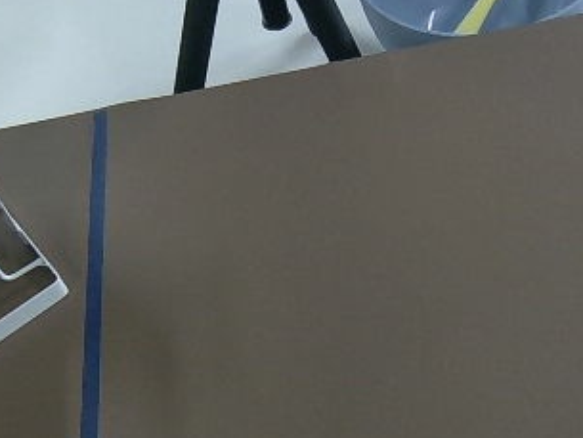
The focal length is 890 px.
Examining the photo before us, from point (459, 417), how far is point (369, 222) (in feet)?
0.467

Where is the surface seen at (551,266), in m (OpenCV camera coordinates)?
(0.147, 0.027, 0.496)

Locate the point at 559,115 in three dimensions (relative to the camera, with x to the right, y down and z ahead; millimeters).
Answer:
(171, -66, 569)

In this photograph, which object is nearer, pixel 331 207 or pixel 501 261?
pixel 501 261

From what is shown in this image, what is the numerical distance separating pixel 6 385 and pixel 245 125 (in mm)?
230

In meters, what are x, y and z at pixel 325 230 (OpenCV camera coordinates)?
(0.021, 0.007, 0.542)

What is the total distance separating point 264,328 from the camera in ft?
1.651

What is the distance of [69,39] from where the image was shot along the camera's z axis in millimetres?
882

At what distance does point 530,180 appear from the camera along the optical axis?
540mm

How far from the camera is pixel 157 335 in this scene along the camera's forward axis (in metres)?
0.513

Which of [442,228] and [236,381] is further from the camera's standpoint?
[442,228]

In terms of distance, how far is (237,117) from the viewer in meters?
0.619

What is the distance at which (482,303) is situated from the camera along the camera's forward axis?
1.603 feet

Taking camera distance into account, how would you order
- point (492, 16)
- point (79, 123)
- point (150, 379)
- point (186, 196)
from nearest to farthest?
point (150, 379) → point (186, 196) → point (79, 123) → point (492, 16)

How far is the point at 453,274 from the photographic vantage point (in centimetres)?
50.5

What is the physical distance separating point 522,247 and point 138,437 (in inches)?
9.47

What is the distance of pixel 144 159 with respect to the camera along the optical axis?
1.995 feet

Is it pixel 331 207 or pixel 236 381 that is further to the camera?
pixel 331 207

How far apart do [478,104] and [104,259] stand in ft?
0.854

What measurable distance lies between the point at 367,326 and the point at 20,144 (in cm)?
29.5

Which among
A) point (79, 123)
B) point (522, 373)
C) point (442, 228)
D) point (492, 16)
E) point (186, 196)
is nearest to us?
point (522, 373)

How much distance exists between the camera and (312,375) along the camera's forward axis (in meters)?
0.478

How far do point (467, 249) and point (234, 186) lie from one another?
158mm
